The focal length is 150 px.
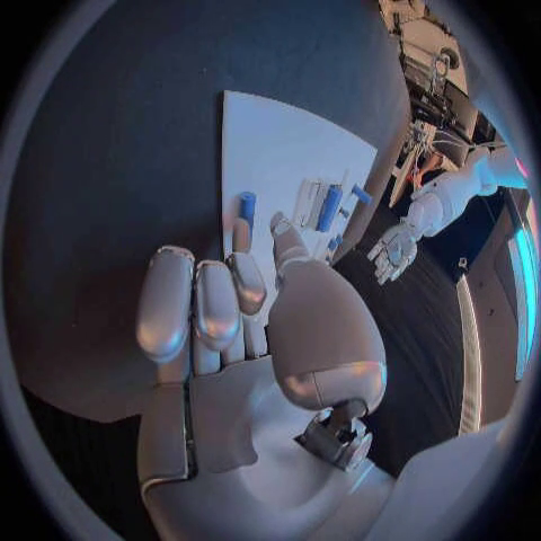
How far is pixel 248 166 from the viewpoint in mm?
122

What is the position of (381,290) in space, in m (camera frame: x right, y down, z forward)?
(0.941, 0.133, 1.035)

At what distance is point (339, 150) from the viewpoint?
0.187m

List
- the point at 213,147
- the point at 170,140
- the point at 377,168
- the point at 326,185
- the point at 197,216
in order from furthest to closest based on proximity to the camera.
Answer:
the point at 377,168 → the point at 326,185 → the point at 197,216 → the point at 213,147 → the point at 170,140

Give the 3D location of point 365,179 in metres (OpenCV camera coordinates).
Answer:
(0.255, -0.186, 0.316)

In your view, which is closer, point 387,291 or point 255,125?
point 255,125

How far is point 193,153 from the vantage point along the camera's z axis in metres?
0.090

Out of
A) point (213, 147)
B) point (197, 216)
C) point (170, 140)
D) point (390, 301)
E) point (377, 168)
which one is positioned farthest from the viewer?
point (390, 301)

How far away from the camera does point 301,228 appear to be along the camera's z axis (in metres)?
0.237

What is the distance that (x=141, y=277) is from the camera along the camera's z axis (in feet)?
0.361

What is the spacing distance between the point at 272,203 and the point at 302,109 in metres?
0.089

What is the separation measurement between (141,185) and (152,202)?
0.014m

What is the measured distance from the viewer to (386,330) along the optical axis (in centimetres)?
86.8

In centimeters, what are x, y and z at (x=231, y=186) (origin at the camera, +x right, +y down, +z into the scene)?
(-3.1, -5.8, 12.3)

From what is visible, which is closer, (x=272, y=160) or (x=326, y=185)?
(x=272, y=160)

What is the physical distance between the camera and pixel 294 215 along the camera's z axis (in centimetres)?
20.9

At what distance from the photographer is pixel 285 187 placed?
0.546 feet

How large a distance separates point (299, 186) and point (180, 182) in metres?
0.138

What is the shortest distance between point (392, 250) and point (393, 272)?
5.1 cm

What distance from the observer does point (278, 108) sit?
0.104 meters

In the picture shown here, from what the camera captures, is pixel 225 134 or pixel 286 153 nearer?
pixel 225 134

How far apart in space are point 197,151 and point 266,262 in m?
0.156

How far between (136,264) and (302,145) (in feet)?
0.622
